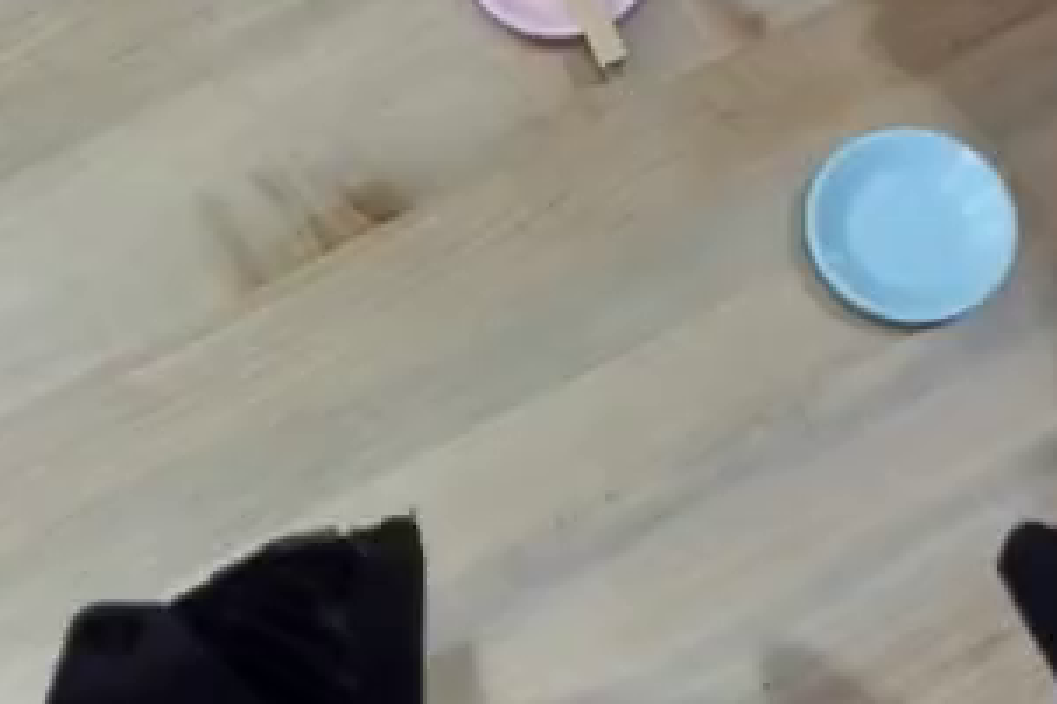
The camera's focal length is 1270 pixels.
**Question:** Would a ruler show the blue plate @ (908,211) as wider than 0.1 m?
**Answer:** No.

